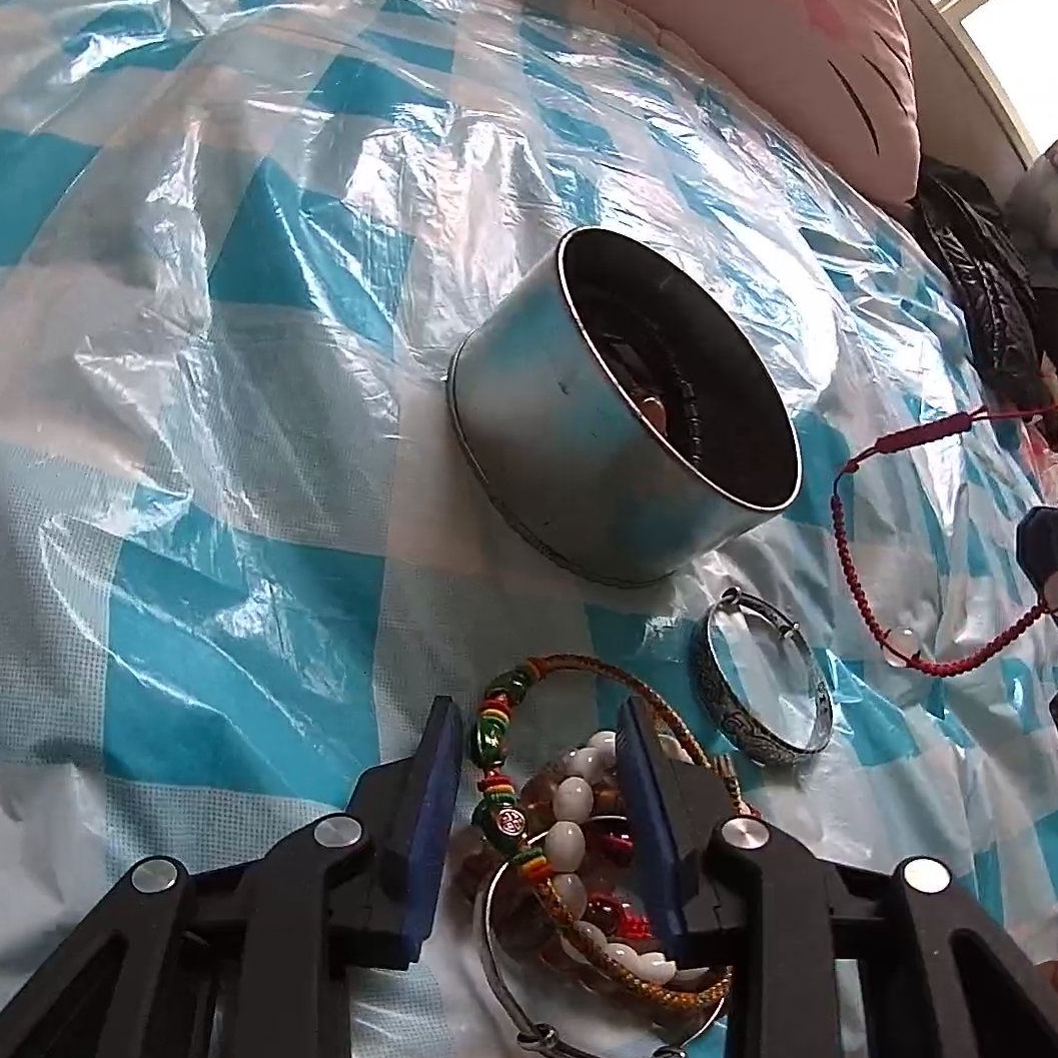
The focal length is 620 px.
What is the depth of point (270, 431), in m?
0.122
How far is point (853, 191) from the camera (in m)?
0.665
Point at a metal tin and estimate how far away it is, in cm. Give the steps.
Position in the image: (606, 493)
Opposite edges: (502, 302), (735, 535)
Size in pixels = sqrt((735 - 502)**2 + (535 - 302)**2) = 330 px
Real size ~ 8.3 cm
Depth = focal length * real size / size in pixels = 620 * 8.3 / 330 = 15.6 cm
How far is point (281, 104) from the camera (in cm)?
15.4
